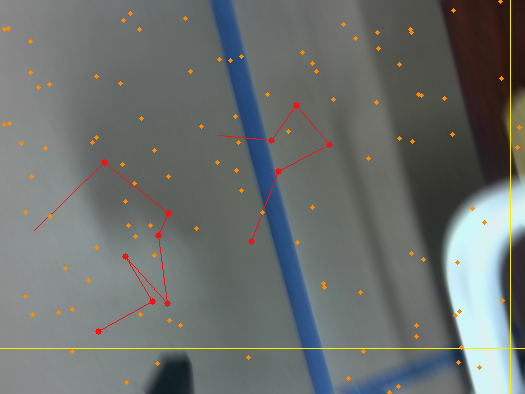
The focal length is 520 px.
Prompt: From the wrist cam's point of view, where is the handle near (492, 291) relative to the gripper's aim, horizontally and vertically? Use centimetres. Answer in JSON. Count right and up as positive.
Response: {"right_cm": 3.5, "up_cm": 3.3}

